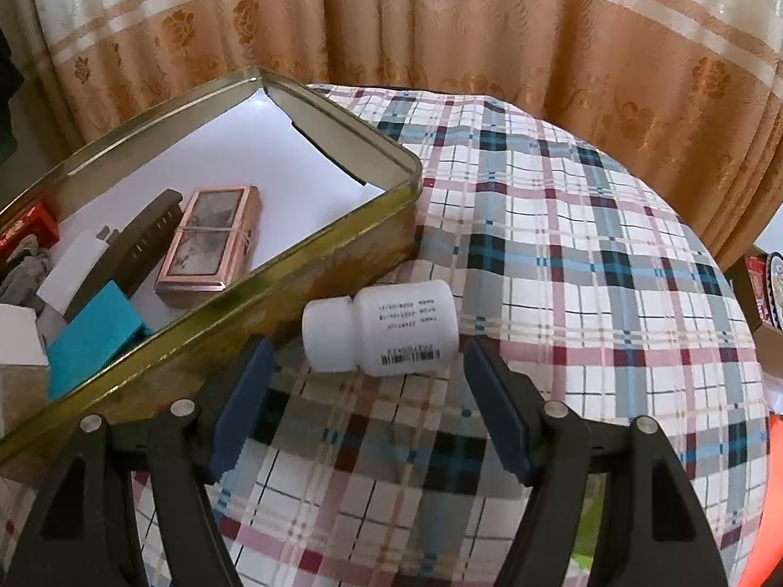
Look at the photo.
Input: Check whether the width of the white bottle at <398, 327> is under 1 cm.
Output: nope
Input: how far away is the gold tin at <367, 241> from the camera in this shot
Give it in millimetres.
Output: about 141 mm
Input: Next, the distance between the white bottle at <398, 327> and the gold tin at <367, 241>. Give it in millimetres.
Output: about 41 mm
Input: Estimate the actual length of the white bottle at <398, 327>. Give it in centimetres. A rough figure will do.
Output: about 6 cm
